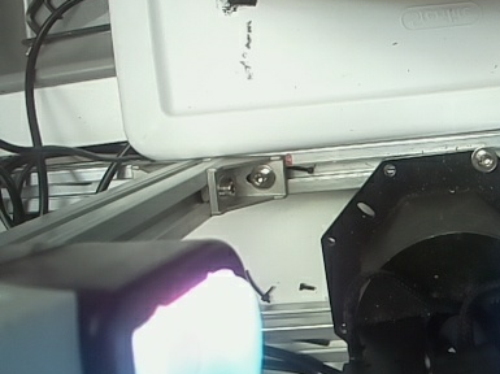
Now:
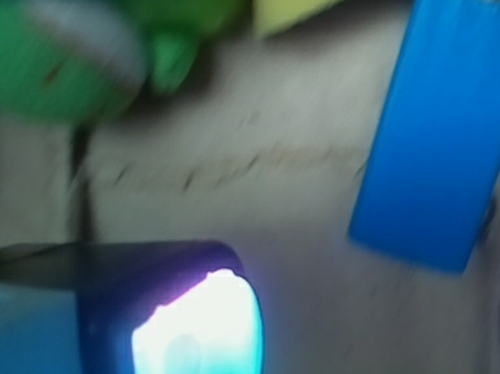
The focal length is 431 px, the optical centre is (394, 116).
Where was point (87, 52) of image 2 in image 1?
out of view
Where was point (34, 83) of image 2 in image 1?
out of view
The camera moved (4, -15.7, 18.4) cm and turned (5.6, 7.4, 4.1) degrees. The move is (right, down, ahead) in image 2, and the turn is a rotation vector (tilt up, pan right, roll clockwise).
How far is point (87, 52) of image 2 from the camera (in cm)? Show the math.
Match in image 1: out of view, so can't triangulate
Depth ≈ 7.6 cm
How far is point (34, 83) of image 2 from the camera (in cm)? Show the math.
Match in image 1: out of view, so can't triangulate
Depth ≈ 7.3 cm
